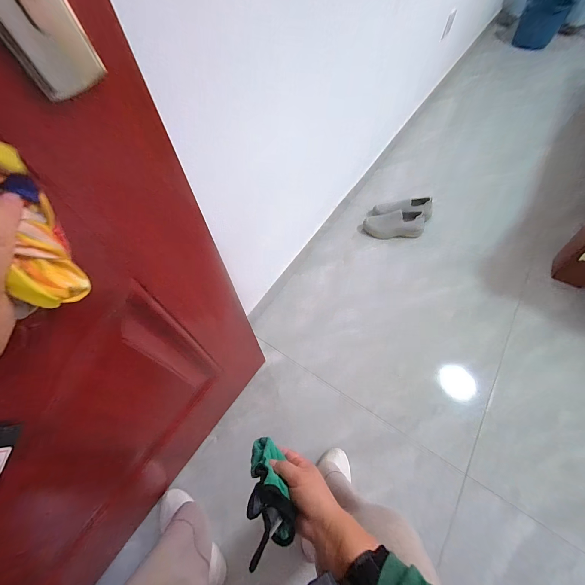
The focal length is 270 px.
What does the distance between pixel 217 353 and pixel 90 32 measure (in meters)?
0.52

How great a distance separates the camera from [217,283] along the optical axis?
48.5 cm

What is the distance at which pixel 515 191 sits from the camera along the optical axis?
1.23m

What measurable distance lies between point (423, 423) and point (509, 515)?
25.8 centimetres

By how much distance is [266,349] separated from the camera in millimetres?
928

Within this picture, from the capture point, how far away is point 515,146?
1.44 meters

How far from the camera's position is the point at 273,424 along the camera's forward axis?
847 mm

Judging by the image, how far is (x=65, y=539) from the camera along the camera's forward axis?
61.5cm

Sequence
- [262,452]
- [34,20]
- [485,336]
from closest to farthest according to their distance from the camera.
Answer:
[34,20] < [262,452] < [485,336]

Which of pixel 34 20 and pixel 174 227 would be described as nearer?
pixel 34 20

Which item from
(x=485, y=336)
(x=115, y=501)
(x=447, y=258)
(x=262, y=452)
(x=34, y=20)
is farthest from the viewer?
(x=447, y=258)

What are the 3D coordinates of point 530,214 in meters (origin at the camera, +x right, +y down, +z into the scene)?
(1.039, -0.338, 1.194)

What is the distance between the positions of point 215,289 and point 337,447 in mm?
619

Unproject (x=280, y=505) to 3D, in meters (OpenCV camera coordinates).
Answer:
(-0.015, 0.278, 0.357)

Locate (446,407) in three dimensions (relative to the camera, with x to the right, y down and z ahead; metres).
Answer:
(0.469, 0.352, 0.835)

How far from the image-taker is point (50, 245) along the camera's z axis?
0.21m

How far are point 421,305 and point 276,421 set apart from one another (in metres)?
0.66

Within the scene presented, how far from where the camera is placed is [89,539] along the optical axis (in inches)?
25.56

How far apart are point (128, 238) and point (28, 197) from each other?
0.331 feet

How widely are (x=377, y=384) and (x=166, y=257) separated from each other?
0.76 metres

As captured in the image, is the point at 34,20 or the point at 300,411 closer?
the point at 34,20

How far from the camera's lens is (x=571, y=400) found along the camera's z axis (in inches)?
30.92
